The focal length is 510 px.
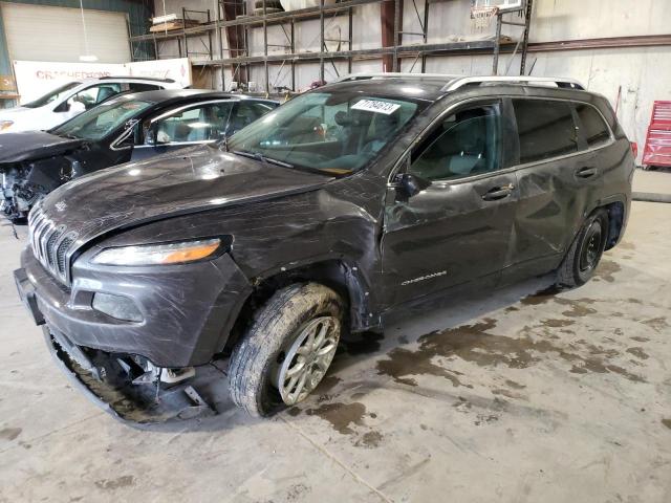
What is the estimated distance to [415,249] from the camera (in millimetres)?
2660

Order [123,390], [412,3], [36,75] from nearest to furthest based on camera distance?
[123,390]
[412,3]
[36,75]

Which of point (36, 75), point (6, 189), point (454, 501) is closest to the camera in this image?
point (454, 501)

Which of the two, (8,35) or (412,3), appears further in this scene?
(8,35)

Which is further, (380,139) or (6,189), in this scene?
(6,189)

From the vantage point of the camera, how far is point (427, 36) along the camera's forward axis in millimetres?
11703

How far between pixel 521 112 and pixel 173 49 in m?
20.9

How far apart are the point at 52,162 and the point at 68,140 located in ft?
1.13

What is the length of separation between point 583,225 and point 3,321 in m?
4.16

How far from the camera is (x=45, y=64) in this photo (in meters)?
17.1

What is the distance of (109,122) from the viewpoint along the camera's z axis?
19.1 ft

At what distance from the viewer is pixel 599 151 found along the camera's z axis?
376cm

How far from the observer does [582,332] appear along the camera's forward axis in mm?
3414

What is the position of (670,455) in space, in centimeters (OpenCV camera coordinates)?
(149, 91, 227)

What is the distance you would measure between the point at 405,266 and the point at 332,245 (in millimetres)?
495

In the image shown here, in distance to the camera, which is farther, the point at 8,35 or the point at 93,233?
the point at 8,35

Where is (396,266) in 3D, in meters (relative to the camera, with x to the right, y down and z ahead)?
(0.31, 0.08, 2.61)

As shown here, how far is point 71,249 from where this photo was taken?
2084 mm

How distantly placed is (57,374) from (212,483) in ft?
4.21

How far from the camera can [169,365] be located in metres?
2.10

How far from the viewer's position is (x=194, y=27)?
56.7 ft

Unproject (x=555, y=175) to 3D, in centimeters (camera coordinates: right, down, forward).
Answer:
(144, -50, 335)

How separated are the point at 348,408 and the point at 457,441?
1.79 feet
